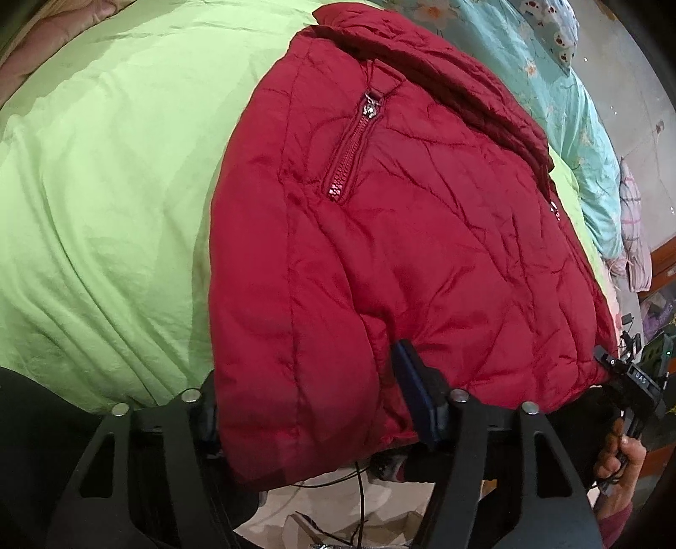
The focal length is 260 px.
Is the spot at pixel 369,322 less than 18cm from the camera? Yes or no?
yes

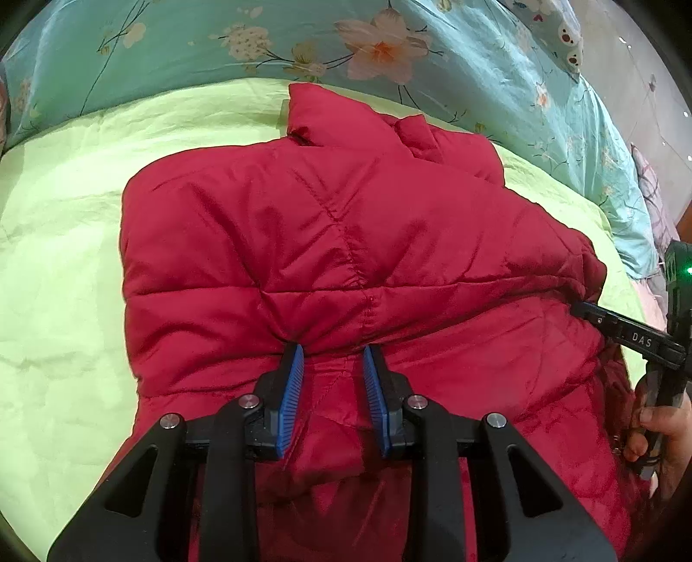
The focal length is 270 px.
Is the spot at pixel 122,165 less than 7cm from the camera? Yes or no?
no

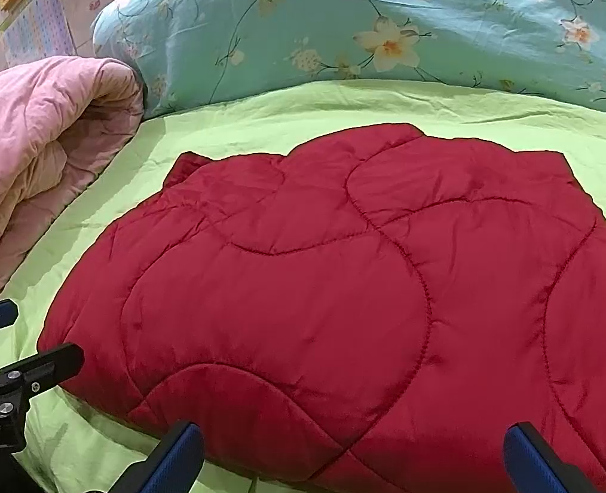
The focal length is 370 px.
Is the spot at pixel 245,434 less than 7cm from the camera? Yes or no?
no

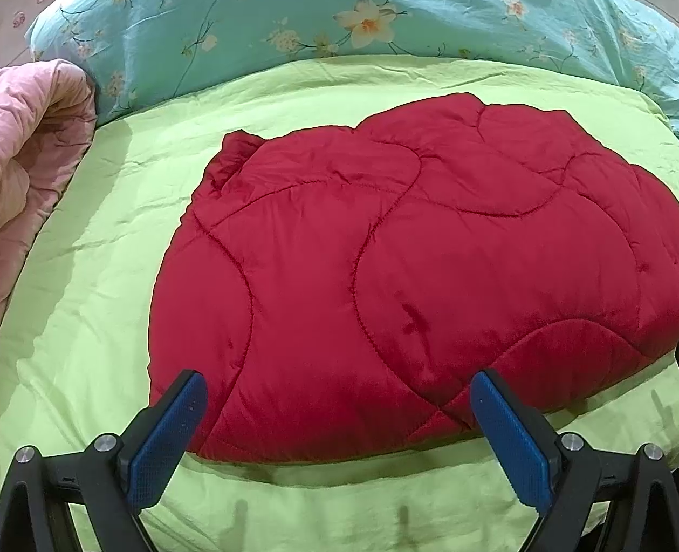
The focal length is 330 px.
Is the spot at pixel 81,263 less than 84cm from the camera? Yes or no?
yes

